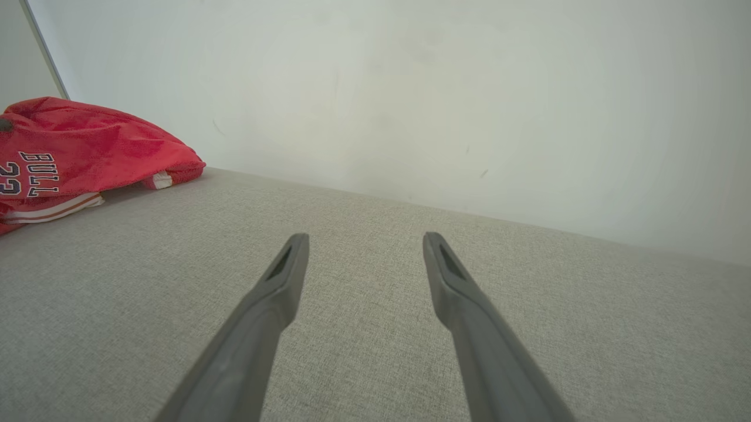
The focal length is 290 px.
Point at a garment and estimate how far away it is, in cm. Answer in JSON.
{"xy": [76, 147], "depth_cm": 30.5}
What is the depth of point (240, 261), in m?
0.237
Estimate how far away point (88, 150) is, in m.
0.309
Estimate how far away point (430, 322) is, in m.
0.188
